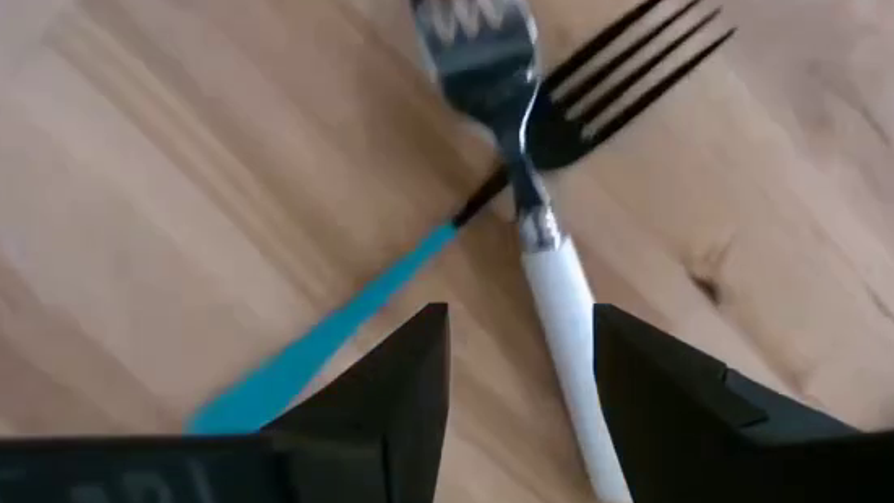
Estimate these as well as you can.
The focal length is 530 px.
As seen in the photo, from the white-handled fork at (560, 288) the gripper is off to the left.
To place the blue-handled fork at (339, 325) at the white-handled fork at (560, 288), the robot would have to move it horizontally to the right in the image.
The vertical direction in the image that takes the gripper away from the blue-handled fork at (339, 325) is up.
